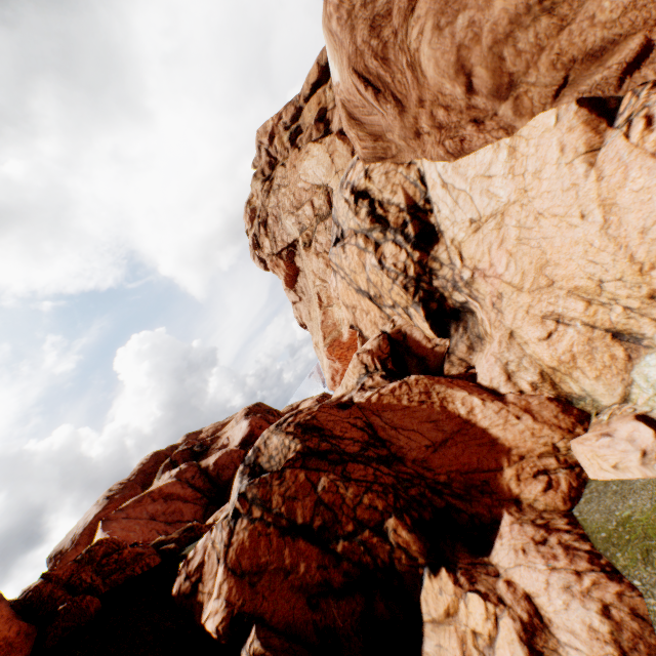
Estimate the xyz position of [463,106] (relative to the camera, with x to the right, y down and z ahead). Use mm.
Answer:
(3846, -6285, 9289)

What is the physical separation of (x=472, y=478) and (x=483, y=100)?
967 centimetres

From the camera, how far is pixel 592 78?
23.3ft

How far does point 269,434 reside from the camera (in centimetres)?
1001

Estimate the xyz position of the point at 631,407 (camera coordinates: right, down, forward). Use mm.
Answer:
(5882, 1537, 6348)

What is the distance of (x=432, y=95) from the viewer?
32.1 feet

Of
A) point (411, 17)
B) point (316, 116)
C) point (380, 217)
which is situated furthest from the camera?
point (316, 116)

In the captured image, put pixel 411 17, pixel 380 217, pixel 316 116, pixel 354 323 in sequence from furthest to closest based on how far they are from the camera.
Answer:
pixel 316 116 → pixel 354 323 → pixel 380 217 → pixel 411 17

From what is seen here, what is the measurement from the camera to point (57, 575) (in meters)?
9.49

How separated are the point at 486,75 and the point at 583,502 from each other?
986 cm

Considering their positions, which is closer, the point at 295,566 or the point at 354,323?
the point at 295,566

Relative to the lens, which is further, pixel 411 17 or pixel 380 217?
pixel 380 217

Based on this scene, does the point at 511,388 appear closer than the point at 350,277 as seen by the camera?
Yes

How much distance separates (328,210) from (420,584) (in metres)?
25.2

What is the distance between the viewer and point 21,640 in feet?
25.9

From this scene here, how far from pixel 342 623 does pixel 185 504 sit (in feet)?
139

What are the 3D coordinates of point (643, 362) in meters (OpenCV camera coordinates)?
(6.04, 0.66, 6.28)

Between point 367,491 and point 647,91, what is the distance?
33.1ft

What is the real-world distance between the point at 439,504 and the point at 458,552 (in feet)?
3.21

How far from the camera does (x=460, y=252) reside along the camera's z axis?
439 inches

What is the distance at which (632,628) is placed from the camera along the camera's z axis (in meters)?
3.90

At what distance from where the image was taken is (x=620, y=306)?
6648 millimetres

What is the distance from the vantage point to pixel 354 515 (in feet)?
24.1
